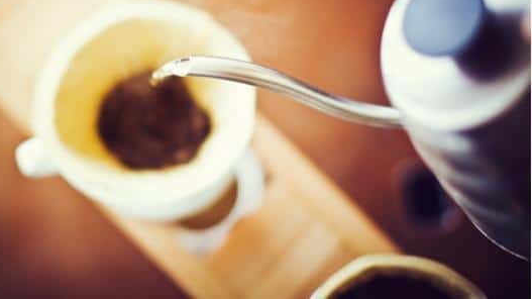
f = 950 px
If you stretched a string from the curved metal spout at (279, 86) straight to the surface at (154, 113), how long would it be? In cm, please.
21

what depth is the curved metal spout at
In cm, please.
49

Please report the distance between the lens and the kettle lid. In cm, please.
43

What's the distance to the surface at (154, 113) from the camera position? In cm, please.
68

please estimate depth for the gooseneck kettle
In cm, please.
44

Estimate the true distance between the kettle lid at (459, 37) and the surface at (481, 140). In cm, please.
5

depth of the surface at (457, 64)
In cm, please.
44

